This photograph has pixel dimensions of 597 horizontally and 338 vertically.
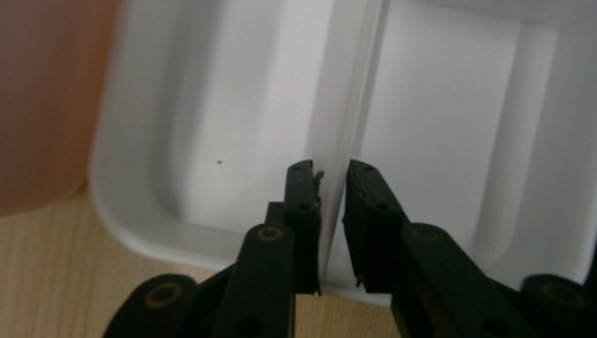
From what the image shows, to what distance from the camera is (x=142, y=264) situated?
0.124m

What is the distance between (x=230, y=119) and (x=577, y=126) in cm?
12.9

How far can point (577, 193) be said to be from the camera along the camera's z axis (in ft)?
0.357

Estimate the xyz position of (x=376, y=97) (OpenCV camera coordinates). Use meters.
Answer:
(0.031, -0.028, 0.120)

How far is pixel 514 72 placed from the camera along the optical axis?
0.389 feet

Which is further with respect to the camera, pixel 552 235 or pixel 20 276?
pixel 20 276

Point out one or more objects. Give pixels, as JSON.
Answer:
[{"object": "pink box", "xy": [48, 106]}]

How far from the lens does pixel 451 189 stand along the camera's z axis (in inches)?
4.76

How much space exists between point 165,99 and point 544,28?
0.151m

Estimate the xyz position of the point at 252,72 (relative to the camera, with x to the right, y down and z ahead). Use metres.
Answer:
(-0.018, -0.038, 0.121)

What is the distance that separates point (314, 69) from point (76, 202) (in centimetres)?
11.0

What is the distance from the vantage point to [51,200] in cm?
11.4

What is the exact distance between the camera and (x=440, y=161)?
121 millimetres

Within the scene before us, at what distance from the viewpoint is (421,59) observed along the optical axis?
119mm

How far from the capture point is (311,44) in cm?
12.0

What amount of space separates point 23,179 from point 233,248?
2.65 inches
